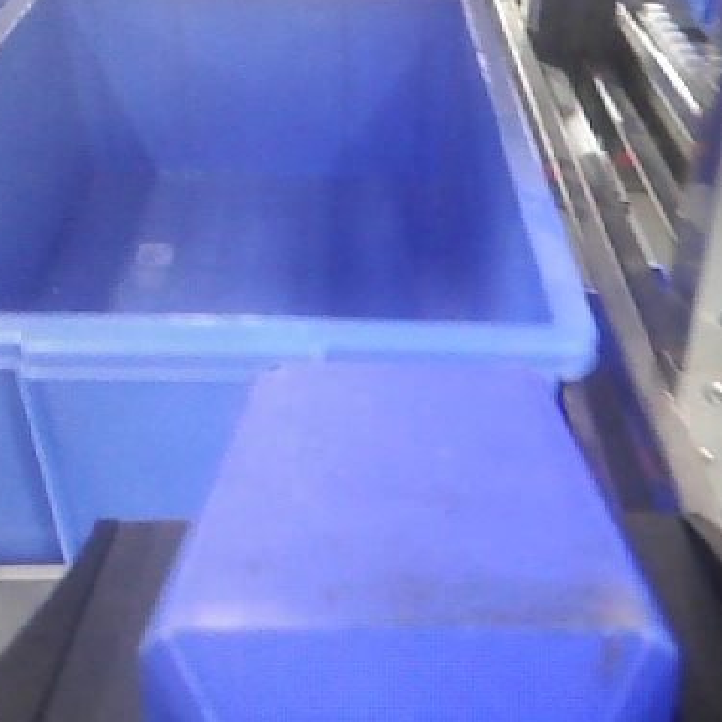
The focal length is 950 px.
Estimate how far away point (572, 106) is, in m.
1.016
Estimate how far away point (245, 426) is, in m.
0.098
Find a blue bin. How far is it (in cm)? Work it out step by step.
Pixel: (405, 621)
Edges: (165, 589), (646, 589)
Apparent size = 646 - 165 = 481 px
Actual size ≈ 3.6 cm
Depth = focal length · actual size / apparent size = 950 · 3.6 / 481 = 7.1 cm
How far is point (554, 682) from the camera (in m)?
0.066
